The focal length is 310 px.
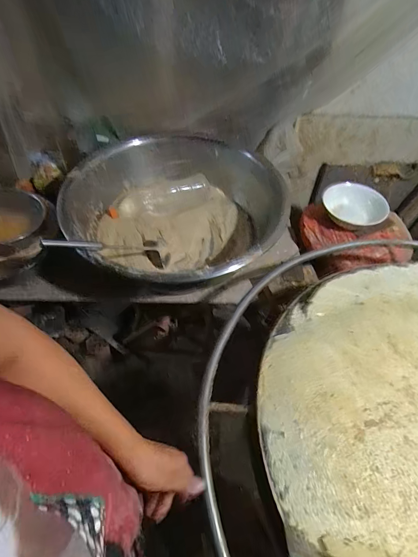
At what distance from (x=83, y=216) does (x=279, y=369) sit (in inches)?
25.96

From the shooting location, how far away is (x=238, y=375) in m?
1.34

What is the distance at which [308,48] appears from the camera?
0.87 m

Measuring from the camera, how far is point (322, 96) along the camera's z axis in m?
0.95

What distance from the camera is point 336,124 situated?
1.02 m

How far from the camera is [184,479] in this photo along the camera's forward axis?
43.9 centimetres

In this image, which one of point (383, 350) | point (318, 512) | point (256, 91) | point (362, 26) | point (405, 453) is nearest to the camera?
point (318, 512)

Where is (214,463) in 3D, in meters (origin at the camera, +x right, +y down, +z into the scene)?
(0.022, 0.684, 1.164)

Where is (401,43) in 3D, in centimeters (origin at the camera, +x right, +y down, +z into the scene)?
(53.0, -64.7, 86.5)

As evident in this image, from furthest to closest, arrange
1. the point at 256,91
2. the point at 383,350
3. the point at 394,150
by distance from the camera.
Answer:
the point at 394,150, the point at 256,91, the point at 383,350

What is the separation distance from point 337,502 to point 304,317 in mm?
285

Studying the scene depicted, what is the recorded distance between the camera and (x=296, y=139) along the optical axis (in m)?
1.04

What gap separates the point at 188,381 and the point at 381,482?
914mm

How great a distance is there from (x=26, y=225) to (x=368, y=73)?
1.07 m

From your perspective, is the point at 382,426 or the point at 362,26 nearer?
the point at 382,426

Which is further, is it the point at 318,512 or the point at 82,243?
the point at 82,243

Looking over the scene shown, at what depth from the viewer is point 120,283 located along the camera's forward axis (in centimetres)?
100.6

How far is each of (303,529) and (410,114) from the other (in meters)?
1.17

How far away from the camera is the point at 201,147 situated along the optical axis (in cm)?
109.1

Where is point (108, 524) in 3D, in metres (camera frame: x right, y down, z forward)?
(-0.108, 0.264, 0.338)

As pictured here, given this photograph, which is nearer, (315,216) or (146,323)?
(315,216)

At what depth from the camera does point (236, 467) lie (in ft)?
3.65

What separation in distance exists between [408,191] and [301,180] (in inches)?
16.69
